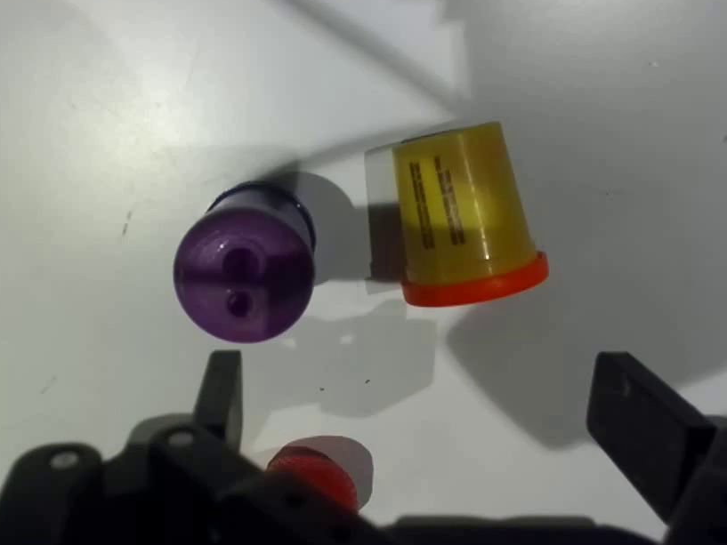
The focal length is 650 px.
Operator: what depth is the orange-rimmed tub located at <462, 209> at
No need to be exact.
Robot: 22 cm
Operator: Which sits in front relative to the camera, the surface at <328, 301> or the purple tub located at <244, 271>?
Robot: the purple tub located at <244, 271>
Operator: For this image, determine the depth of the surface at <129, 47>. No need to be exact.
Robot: 23 cm
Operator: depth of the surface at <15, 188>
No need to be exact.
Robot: 25 cm
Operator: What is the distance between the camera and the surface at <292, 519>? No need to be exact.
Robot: 9 cm
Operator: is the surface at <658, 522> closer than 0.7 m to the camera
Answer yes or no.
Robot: yes
